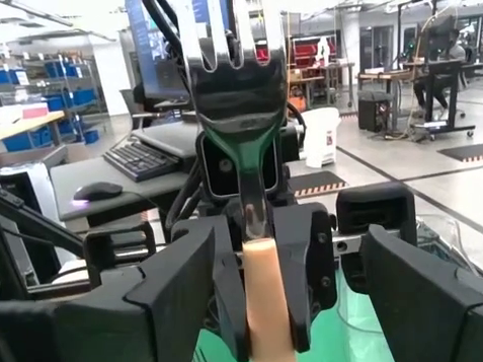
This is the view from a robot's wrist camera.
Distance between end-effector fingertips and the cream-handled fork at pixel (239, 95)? Approximately 5.1 cm.
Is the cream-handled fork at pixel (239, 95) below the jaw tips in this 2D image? No.
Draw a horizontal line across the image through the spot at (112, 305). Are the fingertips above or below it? Above.
